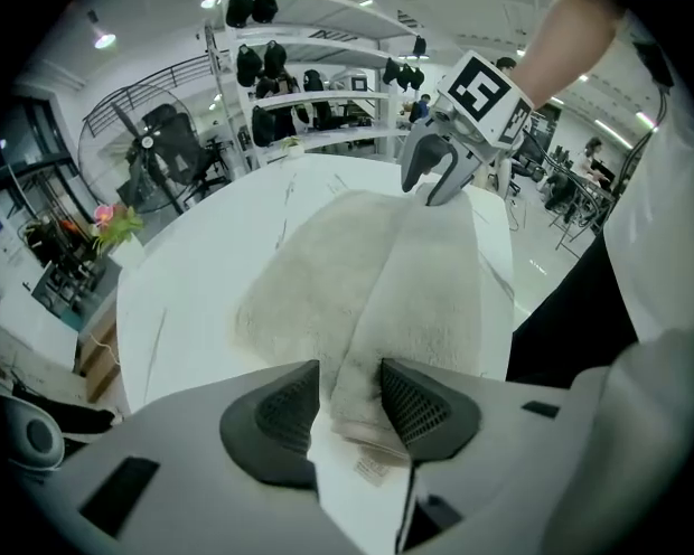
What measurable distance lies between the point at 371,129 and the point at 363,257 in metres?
2.327

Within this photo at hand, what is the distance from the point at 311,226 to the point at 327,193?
0.369 ft

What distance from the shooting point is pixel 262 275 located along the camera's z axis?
0.628 ft

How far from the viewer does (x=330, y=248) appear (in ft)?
0.689

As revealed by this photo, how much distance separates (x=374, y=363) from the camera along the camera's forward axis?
114mm

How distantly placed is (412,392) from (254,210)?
1.179ft

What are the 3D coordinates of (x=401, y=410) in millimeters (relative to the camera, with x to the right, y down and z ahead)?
(32, 80, 83)

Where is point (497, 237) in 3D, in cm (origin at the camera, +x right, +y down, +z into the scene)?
(23.8, -6.4, 21.1)

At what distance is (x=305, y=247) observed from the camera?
21.5cm

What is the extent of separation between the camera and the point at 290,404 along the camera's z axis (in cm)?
7.7

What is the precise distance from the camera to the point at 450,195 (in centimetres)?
19.6

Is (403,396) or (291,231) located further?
(291,231)

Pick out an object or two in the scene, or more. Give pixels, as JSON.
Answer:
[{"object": "sewn label", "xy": [371, 468]}]

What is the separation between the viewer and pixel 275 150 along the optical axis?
98.2cm

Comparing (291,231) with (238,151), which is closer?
(291,231)

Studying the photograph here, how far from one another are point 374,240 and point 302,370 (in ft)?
0.565

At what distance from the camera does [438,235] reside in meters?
0.174

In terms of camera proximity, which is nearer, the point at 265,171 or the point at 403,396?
the point at 403,396
